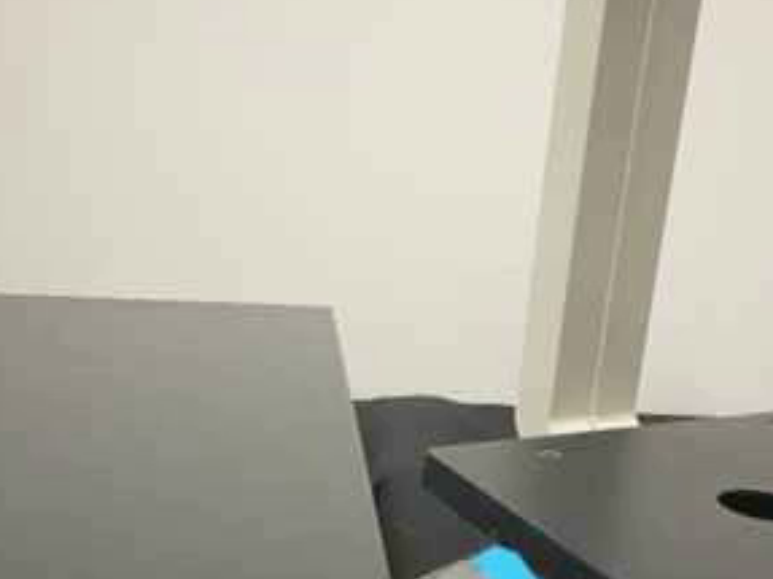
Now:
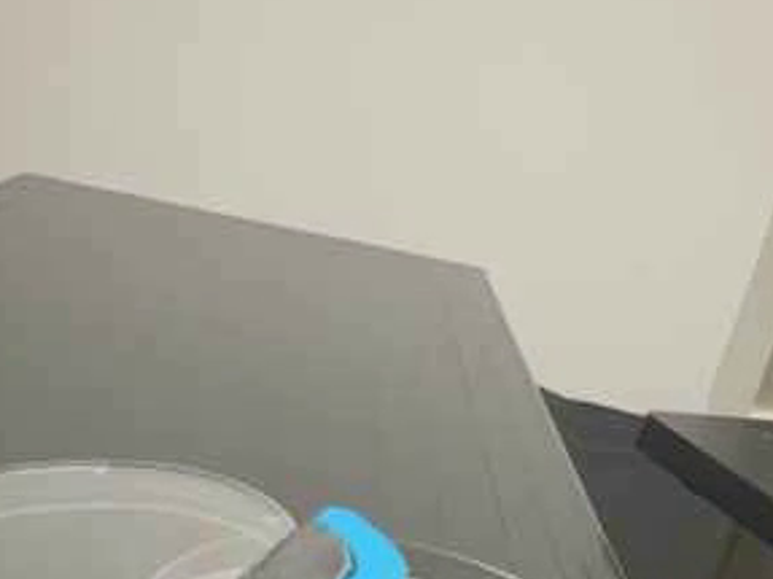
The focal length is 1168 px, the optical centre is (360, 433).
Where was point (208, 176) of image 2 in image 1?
[83, 247]
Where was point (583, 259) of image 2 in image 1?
[460, 270]
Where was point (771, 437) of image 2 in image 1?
[550, 455]
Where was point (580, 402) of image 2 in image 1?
[483, 407]
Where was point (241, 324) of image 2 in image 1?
[66, 416]
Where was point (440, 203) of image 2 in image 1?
[313, 238]
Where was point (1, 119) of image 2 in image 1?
out of view
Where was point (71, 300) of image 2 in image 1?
out of view
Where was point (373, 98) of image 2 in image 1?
[229, 148]
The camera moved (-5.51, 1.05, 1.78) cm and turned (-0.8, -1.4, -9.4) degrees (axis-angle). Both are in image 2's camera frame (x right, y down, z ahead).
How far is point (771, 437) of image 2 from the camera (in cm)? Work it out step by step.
Same point in image 1: (550, 455)
Lens distortion: small
Corrected for the turn = (550, 455) rotated by (0.8, 1.4, 9.4) degrees = (574, 472)
Shift in x = 574 - 771 = -197 px
Pixels from centre = 574 - 360 = 214 px
Depth = (focal length * move right - pixels from centre * move ahead) / shift = (1168 * (-5.51) - 214 * 1.78) / (-197) = (-6435.68 - 380.92) / (-197) = -6816.6 / (-197) = 34.6 cm
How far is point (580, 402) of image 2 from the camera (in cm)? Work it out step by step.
Same point in image 1: (483, 407)
Lens distortion: small
Corrected for the turn = (483, 407) rotated by (0.8, 1.4, 9.4) degrees = (516, 413)
Shift in x = 516 - 580 = -64 px
Pixels from centre = 516 - 360 = 156 px
Depth = (focal length * move right - pixels from centre * move ahead) / shift = (1168 * (-5.51) - 156 * 1.78) / (-64) = (-6435.68 - 277.68) / (-64) = -6713.36 / (-64) = 104.9 cm
